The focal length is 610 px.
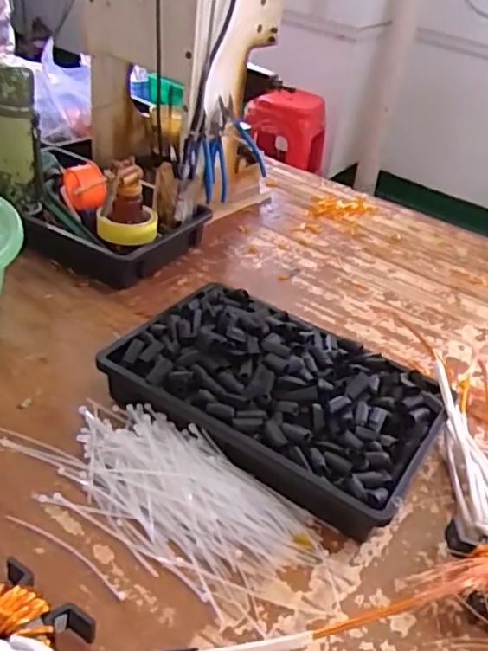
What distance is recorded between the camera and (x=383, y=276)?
105.7 centimetres

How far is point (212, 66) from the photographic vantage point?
1007 millimetres

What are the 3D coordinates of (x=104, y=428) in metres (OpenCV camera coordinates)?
(-0.153, 0.113, 0.664)

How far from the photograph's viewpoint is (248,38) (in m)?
1.041

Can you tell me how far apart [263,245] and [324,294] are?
0.175 m

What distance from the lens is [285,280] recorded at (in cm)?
100.7

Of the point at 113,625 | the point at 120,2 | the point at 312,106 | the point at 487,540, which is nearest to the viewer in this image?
the point at 113,625

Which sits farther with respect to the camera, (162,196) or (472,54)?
(472,54)

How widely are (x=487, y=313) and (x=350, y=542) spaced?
549 mm

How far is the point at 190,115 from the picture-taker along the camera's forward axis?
102.6cm

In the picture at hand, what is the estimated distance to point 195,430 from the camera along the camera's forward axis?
0.646 meters

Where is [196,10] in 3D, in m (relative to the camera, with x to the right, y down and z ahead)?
(-0.070, -0.469, 0.936)

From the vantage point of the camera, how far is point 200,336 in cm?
69.9

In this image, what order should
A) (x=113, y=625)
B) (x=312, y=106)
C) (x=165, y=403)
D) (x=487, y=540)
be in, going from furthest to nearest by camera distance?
(x=312, y=106) → (x=165, y=403) → (x=487, y=540) → (x=113, y=625)

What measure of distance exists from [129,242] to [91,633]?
2.014 ft

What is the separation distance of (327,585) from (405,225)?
0.840 m

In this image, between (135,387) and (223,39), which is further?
(223,39)

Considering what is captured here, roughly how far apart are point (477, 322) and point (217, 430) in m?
0.548

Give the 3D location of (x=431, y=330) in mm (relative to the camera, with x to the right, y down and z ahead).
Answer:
(293, 8, 944)

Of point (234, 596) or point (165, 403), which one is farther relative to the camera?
point (165, 403)

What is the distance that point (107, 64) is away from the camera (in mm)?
1105

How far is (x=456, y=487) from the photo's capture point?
0.677m

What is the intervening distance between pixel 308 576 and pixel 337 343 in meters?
0.296
